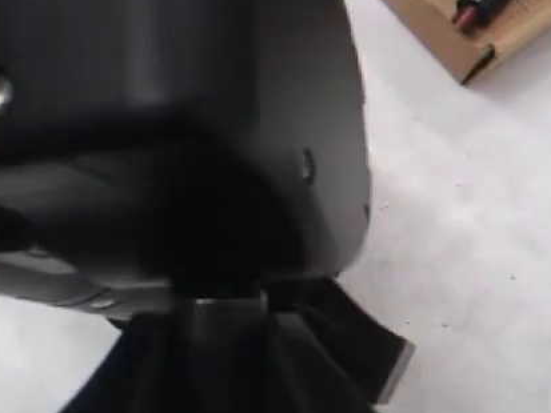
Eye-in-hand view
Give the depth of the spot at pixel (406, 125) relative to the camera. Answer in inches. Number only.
12.8
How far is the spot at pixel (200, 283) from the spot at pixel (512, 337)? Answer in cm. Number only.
22.5
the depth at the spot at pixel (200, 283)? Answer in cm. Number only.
11.4
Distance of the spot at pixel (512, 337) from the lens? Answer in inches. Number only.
11.9
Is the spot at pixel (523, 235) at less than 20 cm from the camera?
no
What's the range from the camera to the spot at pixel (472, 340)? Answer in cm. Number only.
30.1
